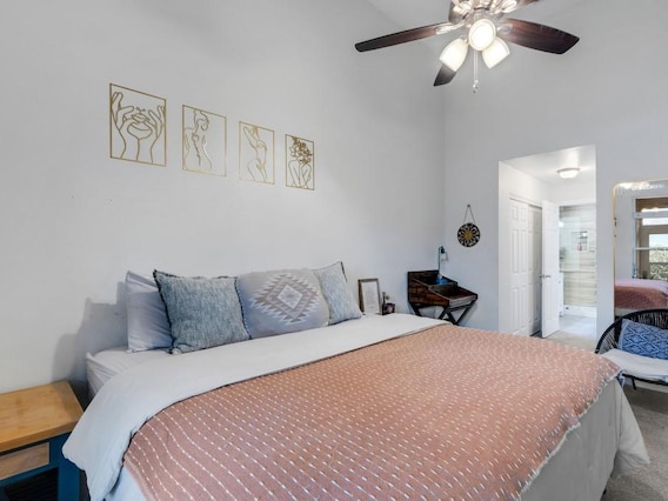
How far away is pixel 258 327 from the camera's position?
205 cm

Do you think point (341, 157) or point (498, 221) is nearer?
point (341, 157)

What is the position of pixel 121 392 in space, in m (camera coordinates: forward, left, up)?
(1.33, 0.75, -0.50)

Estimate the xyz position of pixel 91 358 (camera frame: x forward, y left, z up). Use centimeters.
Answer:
(182, 117, -52)

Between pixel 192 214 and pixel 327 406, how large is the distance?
1600 millimetres

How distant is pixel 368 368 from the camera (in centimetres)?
150

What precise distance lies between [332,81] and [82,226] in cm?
216

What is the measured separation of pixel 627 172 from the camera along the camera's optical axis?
3.08 meters

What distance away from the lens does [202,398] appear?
122 cm

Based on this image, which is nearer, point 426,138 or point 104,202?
point 104,202

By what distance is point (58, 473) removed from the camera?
1.42m

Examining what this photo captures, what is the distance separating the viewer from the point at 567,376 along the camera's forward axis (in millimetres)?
1377

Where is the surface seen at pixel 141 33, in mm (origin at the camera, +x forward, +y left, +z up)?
(2105, 1078, 1221)

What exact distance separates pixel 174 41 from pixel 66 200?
113 centimetres

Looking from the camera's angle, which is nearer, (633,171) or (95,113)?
(95,113)

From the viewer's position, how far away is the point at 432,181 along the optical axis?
13.5 feet

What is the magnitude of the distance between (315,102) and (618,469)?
9.86 ft

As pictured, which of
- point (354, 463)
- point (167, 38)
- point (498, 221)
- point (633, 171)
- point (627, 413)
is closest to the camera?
point (354, 463)

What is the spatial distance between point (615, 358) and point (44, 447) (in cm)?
351

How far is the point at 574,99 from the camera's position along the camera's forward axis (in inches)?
132

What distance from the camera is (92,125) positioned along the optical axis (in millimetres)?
1943

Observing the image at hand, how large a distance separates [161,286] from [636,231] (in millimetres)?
3736

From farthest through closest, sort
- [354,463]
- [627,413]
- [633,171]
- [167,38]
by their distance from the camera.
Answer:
[633,171] > [167,38] > [627,413] > [354,463]
